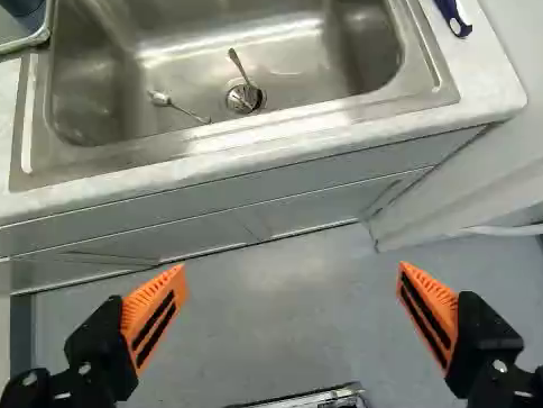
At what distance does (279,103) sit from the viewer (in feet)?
2.07

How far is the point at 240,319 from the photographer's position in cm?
113.8

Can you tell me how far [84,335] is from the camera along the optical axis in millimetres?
114

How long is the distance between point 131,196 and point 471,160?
577 mm

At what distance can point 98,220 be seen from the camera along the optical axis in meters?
0.46

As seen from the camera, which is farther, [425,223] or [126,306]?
[425,223]

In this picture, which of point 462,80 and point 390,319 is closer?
point 462,80

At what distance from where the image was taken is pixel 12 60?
17.58 inches

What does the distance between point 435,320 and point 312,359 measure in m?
1.11

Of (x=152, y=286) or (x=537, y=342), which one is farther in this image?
(x=537, y=342)

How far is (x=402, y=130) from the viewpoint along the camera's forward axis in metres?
0.36

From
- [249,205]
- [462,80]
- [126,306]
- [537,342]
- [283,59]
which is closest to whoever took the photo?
[126,306]

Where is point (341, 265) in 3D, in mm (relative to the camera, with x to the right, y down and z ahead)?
(310, 273, 1162)

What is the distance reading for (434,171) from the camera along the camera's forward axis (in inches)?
23.31

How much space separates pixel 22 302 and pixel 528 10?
1.77m

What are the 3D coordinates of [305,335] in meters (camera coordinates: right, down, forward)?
(0.143, 0.548, 1.101)

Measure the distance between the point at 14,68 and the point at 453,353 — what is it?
651 mm

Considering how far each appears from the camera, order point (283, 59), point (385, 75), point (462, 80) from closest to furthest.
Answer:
point (462, 80) → point (385, 75) → point (283, 59)

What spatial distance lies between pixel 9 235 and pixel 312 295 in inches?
38.47

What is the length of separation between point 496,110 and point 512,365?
38.9 cm

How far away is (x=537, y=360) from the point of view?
3.296 feet

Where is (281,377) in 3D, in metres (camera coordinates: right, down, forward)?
(0.039, 0.699, 1.070)

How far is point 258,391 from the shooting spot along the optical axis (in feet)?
3.49
